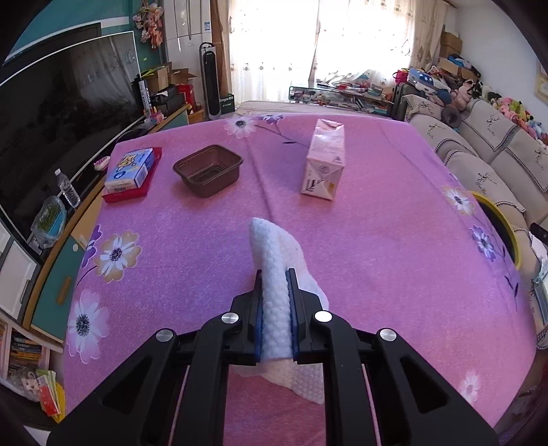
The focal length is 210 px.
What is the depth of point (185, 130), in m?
0.315
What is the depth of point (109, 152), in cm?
103.9
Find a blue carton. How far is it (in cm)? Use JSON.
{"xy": [132, 171], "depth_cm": 22.5}
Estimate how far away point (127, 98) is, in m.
1.176
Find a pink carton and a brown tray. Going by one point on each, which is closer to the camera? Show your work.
Pink carton: pixel (326, 152), depth ~ 20.6 cm
Brown tray: pixel (212, 167), depth ~ 26.8 cm
Depths: 20.6 < 26.8
Answer: pink carton
